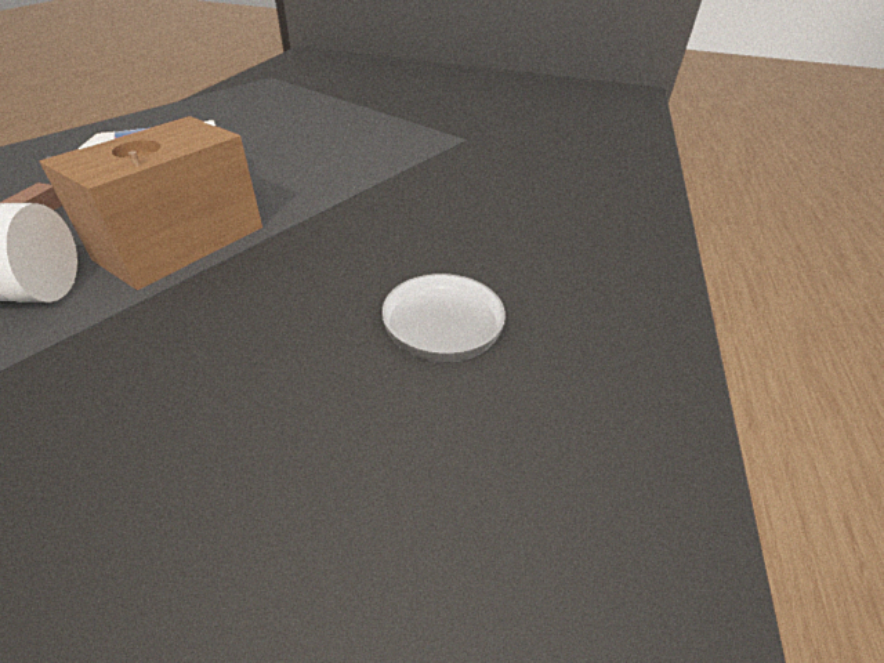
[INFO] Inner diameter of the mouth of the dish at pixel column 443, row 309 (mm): 71
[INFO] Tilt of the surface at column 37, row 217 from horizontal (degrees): 90
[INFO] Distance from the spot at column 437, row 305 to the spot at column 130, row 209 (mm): 196
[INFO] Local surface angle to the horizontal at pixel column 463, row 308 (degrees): 0
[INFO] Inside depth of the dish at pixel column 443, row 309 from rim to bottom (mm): 9
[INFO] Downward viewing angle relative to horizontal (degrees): 42
